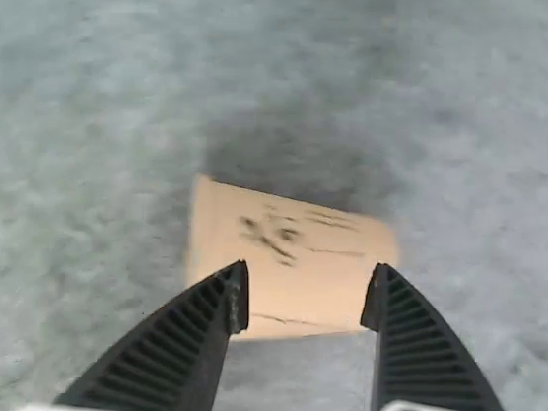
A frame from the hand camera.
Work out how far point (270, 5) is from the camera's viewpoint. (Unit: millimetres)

206mm

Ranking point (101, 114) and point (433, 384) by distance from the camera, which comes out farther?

point (101, 114)

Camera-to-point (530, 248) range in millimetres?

239mm

